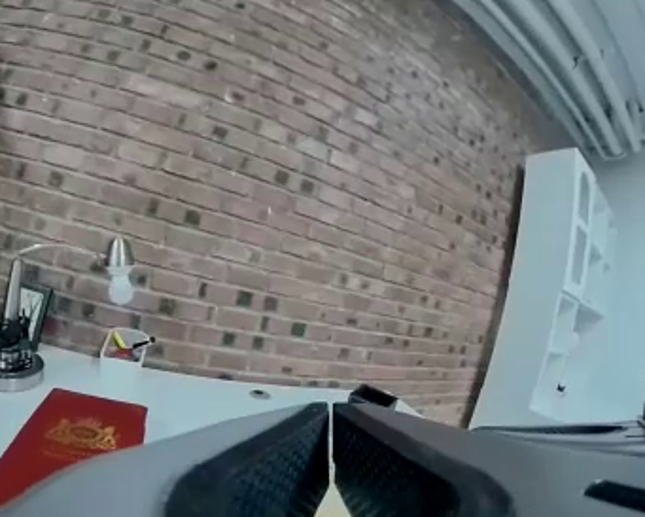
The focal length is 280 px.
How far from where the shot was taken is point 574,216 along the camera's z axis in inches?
37.73

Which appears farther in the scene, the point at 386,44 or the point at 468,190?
the point at 468,190

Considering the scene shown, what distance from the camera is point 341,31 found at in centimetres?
81.6

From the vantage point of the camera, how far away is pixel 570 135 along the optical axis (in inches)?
64.19

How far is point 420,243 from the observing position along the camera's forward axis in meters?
0.995

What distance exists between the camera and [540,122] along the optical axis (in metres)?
1.390

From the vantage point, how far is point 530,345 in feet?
3.271

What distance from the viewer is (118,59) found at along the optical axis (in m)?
0.559

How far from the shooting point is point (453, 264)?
1075 millimetres

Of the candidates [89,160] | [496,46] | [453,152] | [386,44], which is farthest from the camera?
[496,46]

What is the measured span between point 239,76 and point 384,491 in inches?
34.78

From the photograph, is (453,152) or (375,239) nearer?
(375,239)

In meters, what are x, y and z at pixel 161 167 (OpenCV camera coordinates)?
(-0.395, -0.225, 0.636)

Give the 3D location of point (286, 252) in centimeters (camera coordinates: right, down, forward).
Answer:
(-10.0, -1.6, 78.6)

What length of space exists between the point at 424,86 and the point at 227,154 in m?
0.798

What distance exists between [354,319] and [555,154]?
1.203 metres

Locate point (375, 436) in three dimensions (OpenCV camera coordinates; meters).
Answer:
(0.017, 0.057, 0.081)

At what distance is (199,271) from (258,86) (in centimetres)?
53.1

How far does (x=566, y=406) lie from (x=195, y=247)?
167.7 centimetres

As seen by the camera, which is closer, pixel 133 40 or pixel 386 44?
pixel 133 40

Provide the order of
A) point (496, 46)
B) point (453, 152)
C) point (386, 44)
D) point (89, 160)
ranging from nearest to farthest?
point (89, 160), point (386, 44), point (453, 152), point (496, 46)

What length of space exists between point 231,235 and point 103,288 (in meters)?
0.347

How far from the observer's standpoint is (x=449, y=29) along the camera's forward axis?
1035 millimetres
